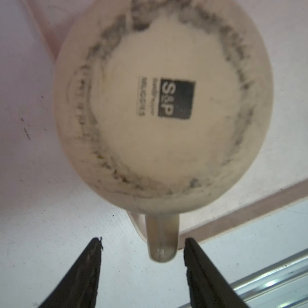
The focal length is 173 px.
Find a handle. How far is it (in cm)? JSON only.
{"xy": [162, 240], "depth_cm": 9.1}
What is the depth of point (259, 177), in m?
0.149
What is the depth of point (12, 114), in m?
0.144
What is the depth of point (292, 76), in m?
0.133
